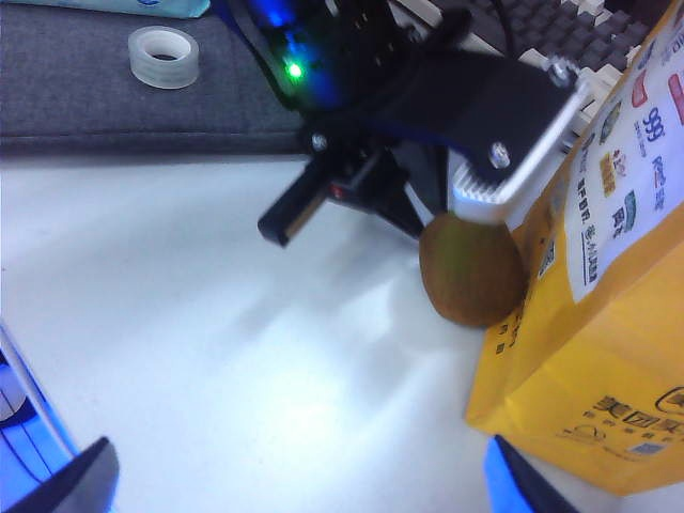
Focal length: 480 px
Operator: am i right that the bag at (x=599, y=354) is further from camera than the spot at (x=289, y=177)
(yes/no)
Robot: no
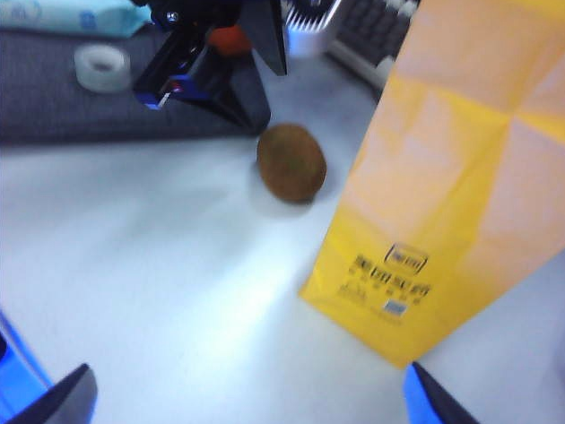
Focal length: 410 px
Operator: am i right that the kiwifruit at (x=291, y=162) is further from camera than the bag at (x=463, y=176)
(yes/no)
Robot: yes
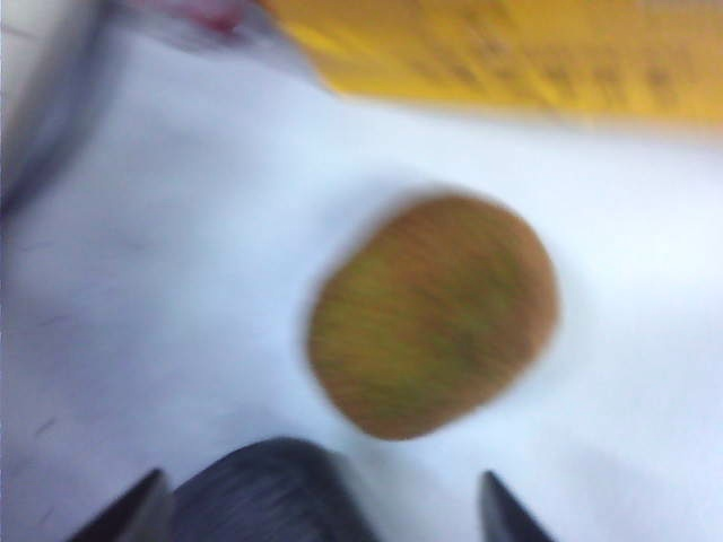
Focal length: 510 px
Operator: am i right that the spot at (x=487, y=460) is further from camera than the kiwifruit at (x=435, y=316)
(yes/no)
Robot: yes
